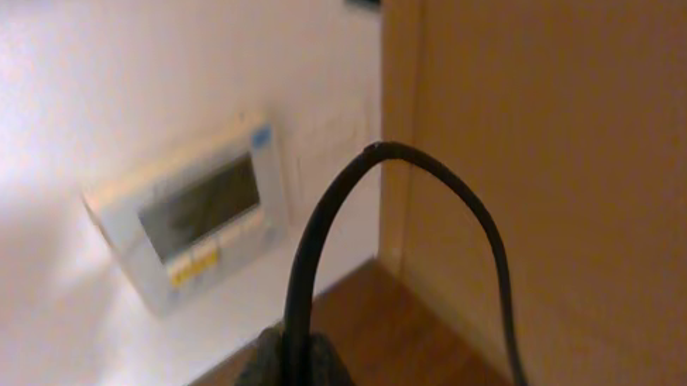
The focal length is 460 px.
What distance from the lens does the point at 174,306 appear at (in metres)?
0.353

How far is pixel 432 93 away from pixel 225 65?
0.164 metres

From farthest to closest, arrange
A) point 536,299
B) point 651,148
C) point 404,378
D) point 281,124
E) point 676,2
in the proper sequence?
point 404,378
point 536,299
point 281,124
point 651,148
point 676,2

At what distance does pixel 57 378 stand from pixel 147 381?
8.9 centimetres

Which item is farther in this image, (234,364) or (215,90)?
(234,364)

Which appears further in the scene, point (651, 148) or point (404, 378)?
point (404, 378)

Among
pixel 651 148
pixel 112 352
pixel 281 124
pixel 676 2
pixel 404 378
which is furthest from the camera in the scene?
pixel 404 378

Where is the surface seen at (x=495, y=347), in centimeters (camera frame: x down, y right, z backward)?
(14.5, 14.2, -44.8)

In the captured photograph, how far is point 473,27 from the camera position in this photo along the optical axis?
0.298m

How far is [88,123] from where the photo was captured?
225 mm

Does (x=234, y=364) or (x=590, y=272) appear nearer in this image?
(x=590, y=272)

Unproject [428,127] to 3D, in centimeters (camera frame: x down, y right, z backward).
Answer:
(-5.3, 6.7, -37.7)

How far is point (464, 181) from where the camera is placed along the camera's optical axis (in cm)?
37.4

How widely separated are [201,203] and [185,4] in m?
0.129

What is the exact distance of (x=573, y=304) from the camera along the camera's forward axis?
0.351 metres

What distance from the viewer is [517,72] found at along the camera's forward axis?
291 mm

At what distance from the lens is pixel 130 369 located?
14.47 inches

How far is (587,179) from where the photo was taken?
0.954ft

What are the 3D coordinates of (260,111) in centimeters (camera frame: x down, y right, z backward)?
(-5.4, -5.5, -29.9)

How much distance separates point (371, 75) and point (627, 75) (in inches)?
6.58

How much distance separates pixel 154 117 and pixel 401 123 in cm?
20.9

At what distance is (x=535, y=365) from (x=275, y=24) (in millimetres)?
357

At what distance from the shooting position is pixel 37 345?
0.937ft
